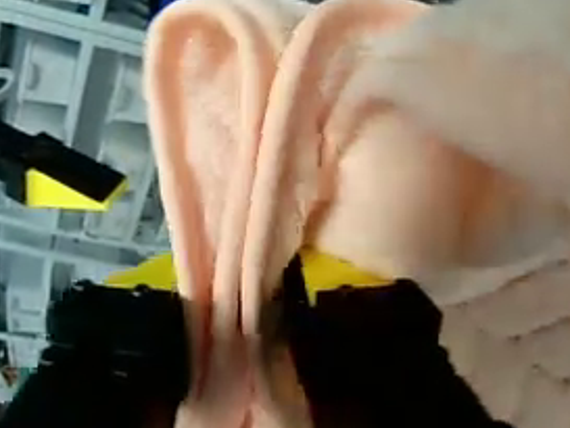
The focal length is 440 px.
the spot at pixel <59, 15> further than 0.8 meters from cam
Answer: Yes.
Any idea how far the spot at pixel <21, 222> is from the spot at pixel <65, 262> in m? Reply in plain English.
Answer: The distance of the spot at pixel <21, 222> from the spot at pixel <65, 262> is about 0.34 meters.
Camera-wise, the spot at pixel <38, 26> or the spot at pixel <21, 222>, which is closer? Reply in plain English.
Answer: Of the spot at pixel <38, 26> and the spot at pixel <21, 222>, the shallower in depth is the spot at pixel <38, 26>.
